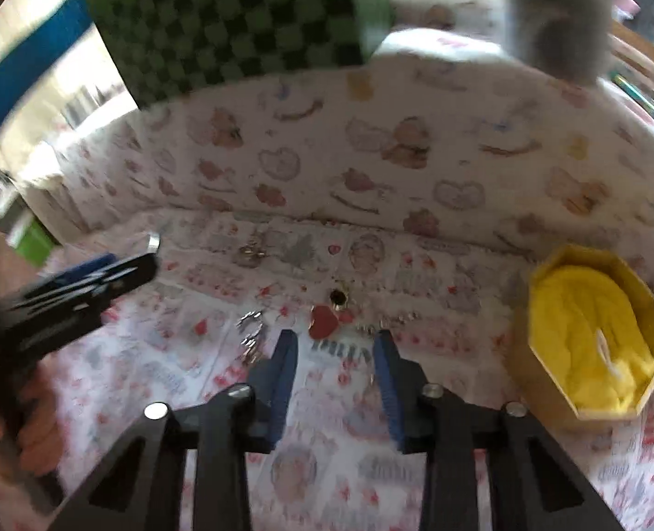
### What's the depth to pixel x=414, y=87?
Approximately 0.124 meters.

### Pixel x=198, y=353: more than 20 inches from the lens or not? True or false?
false

